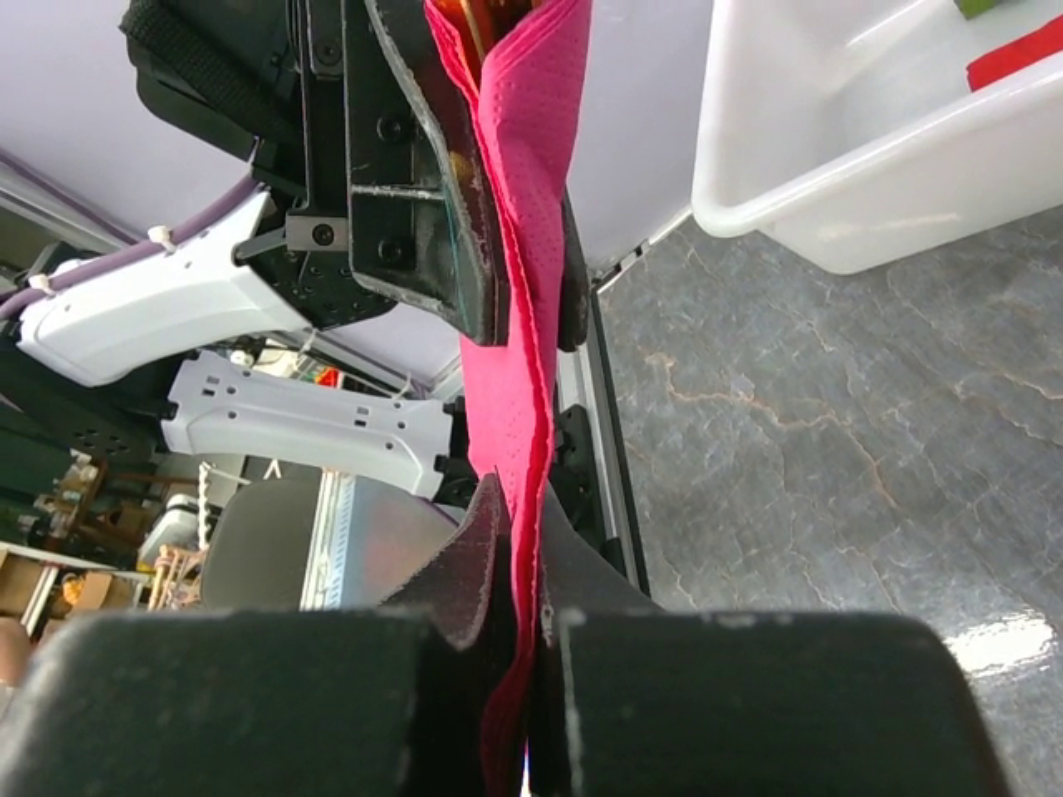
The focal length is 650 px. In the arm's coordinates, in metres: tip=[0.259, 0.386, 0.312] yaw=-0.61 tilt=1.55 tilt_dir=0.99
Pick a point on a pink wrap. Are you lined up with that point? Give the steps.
Pink wrap: at (525, 103)
Going straight down, the gripper lands at: (963, 705)
Error right in the image ~ 0.058 m, after correcting for the viewing angle (in raw pixels, the point is left of the landing spot)
Error up in the image ~ 0.022 m
Image right, in the arm's axes = (cos(yaw), sin(yaw)) = (cos(-0.61), sin(-0.61)) = (0.820, -0.573)
Image up, in the arm's axes = (-sin(yaw), cos(yaw)) = (0.573, 0.820)
Move = error right * image right + error up * image up = 0.058 * (0.820, -0.573) + 0.022 * (0.573, 0.820) = (0.060, -0.015) m
Target = tip + move = (0.259, 0.386) + (0.060, -0.015) = (0.319, 0.371) m
Length of the move = sqrt(0.060**2 + (-0.015)**2) = 0.062 m
Lined up (within 0.02 m)? 0.062 >= 0.02, so no
